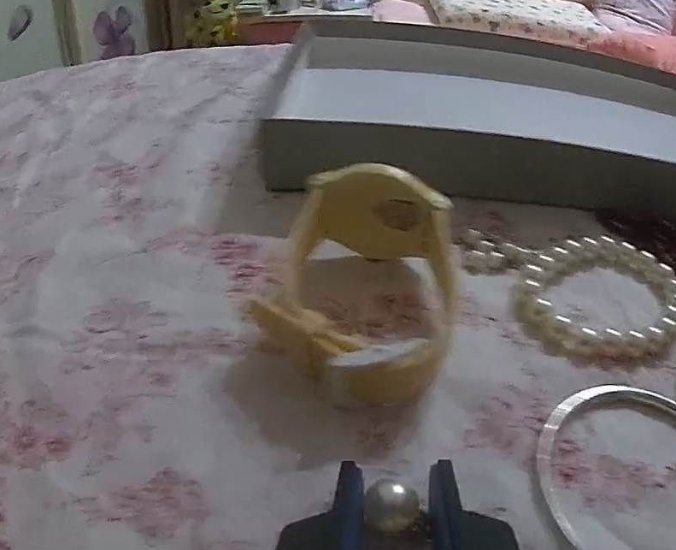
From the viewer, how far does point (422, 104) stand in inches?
12.58

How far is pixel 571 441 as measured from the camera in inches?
5.33

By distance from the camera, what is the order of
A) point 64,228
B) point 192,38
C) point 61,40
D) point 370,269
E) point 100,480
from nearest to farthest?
point 100,480, point 370,269, point 64,228, point 61,40, point 192,38

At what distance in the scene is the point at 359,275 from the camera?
19.0 centimetres

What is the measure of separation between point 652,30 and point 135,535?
2414mm

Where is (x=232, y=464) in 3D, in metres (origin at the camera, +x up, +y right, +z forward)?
(-0.049, -0.029, 0.131)

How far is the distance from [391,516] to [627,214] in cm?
19.4

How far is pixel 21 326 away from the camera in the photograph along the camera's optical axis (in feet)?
0.561

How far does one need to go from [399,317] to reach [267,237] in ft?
0.220

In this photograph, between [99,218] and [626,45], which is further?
[626,45]

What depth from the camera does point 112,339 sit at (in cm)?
16.6

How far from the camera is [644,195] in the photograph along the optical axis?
8.71 inches

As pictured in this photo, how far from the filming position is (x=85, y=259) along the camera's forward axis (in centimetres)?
20.1

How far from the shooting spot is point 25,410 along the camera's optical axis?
0.467 ft

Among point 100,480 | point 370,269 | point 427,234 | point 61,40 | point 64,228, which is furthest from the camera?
point 61,40

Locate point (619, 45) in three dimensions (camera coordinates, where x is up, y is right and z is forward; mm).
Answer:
(666, 745, 1209)

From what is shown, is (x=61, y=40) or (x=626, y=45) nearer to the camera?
(x=626, y=45)

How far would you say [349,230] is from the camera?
0.185 m

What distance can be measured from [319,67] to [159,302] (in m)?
0.258

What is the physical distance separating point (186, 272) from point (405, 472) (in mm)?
111

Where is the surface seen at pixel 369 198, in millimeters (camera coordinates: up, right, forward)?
(26, 10, 176)

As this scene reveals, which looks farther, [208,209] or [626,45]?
[626,45]

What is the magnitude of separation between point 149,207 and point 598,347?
19.4cm
